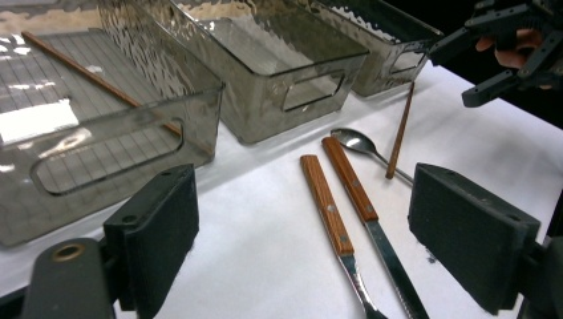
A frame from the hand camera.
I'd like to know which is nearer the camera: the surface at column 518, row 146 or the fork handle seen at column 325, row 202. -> The fork handle seen at column 325, row 202.
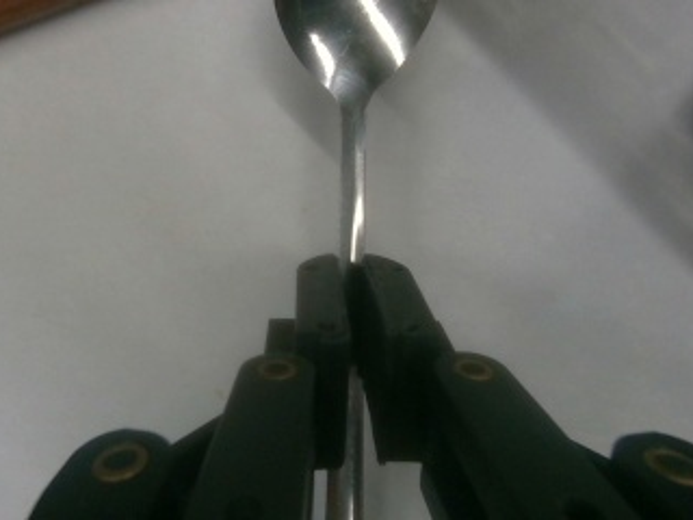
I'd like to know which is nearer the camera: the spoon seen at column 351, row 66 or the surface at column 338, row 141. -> The spoon seen at column 351, row 66.
